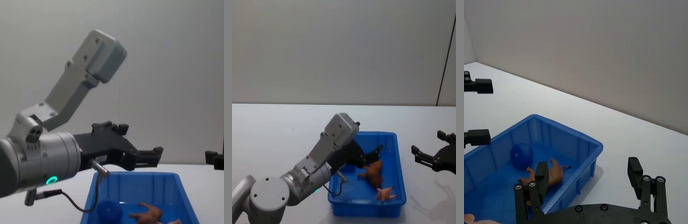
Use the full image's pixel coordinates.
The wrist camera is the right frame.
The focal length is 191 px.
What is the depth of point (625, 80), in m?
0.532
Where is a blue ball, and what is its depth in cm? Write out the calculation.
Pixel: (521, 155)
Edge pixels: (521, 143), (521, 170)
Size in pixels = 170 - 143 = 27 px
Real size: about 5.1 cm
Distance from the camera = focal length * real size / size in pixels = 191 * 5.1 / 27 = 36.1 cm
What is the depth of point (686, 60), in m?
0.428
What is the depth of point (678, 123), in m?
0.506
